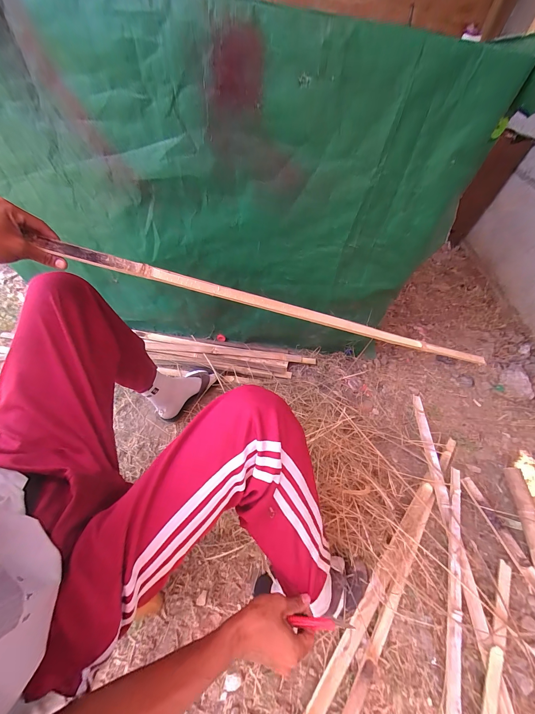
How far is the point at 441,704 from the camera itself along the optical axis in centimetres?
51.8

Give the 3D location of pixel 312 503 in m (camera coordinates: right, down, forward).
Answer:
(0.067, 0.217, 0.400)

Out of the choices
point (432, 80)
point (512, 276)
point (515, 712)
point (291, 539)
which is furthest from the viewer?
point (512, 276)

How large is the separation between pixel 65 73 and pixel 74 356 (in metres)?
0.498

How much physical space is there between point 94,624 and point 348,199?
0.801 m

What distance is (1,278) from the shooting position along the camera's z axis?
1.149 meters

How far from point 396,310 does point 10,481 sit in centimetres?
147.6

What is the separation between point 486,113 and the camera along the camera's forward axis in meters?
0.459

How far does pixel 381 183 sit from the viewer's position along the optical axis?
1.854 feet

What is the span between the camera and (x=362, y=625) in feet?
1.876

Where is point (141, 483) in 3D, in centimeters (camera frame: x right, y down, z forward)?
(-16.3, 16.3, 34.9)

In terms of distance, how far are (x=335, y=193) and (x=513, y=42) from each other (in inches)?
13.33

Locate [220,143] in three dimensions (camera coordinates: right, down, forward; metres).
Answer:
(-0.091, -0.416, 0.526)

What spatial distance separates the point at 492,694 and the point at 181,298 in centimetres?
115.2

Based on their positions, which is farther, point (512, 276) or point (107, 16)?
point (512, 276)

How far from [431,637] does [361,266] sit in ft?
2.797

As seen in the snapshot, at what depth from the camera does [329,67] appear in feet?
1.532

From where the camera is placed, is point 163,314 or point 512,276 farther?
point 512,276

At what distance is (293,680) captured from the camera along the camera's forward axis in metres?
0.532

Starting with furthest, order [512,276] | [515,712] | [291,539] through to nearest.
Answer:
[512,276] → [515,712] → [291,539]

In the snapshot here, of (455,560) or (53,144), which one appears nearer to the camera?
(53,144)

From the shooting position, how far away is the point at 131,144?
1.797ft

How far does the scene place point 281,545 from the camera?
405 mm
